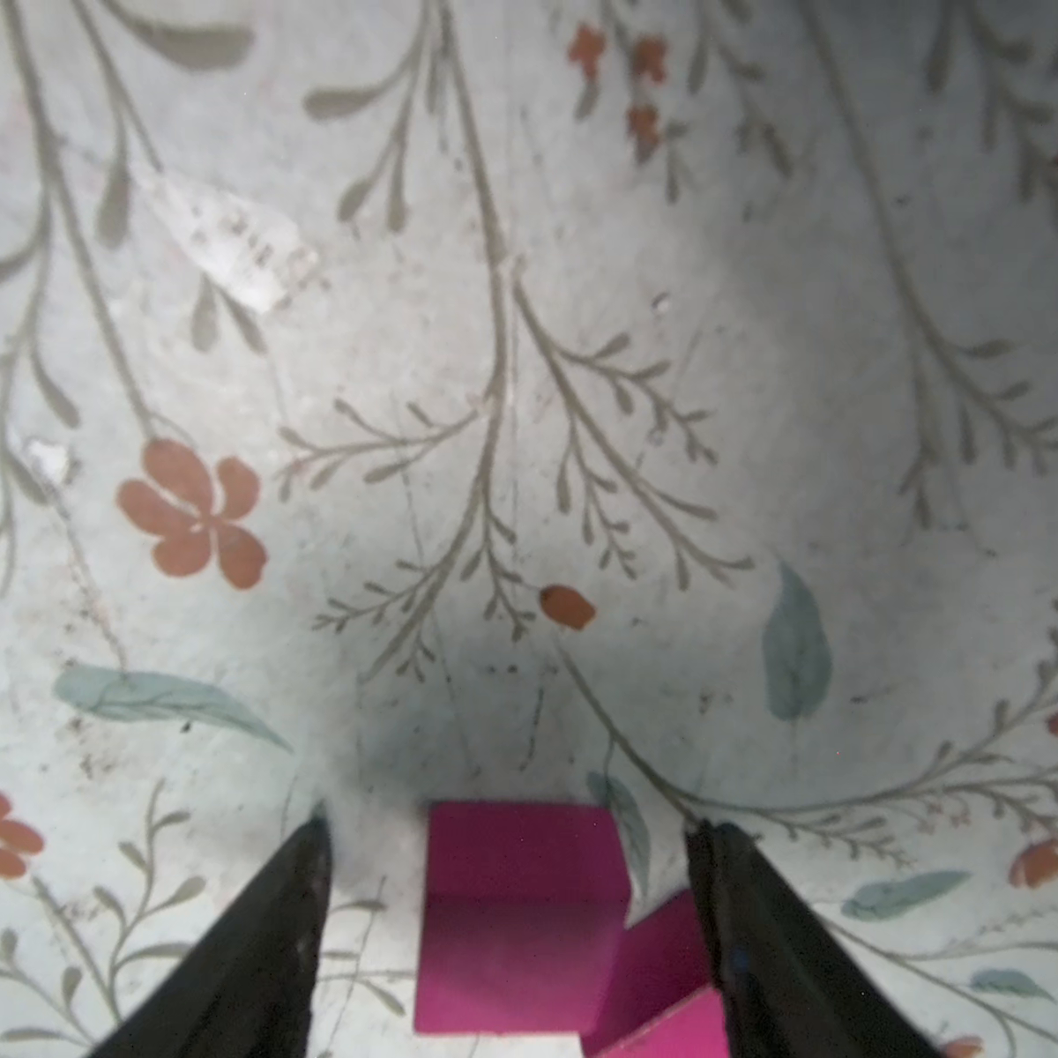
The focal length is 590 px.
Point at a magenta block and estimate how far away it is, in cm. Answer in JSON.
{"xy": [525, 909], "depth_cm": 8.3}
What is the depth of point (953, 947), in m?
0.12
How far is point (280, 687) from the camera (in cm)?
8.3
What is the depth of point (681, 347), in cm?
7.0
